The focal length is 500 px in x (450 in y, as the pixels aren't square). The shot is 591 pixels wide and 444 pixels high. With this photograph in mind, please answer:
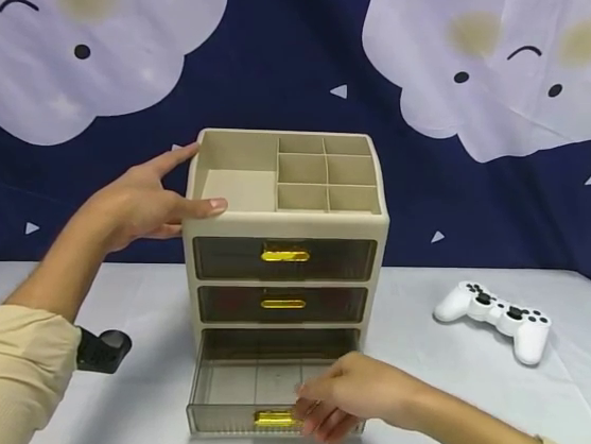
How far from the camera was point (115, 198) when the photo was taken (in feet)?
1.352

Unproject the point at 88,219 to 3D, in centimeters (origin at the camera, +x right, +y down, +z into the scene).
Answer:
(-15.5, -0.2, 38.2)

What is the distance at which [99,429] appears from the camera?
545 millimetres

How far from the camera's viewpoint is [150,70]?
609 millimetres

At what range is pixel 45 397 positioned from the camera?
0.308 m

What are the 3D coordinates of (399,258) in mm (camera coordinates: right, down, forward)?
(172, 66, 815)

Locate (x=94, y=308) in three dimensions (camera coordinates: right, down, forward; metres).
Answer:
(-0.279, 0.133, 0.709)

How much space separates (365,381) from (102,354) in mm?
212

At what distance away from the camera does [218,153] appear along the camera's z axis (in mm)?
611

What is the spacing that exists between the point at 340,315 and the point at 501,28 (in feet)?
1.386

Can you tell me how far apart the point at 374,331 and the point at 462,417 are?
31.8cm

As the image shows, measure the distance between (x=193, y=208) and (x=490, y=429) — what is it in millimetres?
321

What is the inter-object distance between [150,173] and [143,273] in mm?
342

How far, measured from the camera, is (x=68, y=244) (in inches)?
14.09

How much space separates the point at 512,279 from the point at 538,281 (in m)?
0.046

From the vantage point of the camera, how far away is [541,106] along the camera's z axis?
2.117 feet

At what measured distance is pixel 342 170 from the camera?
0.552 meters

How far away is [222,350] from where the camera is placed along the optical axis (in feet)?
2.059
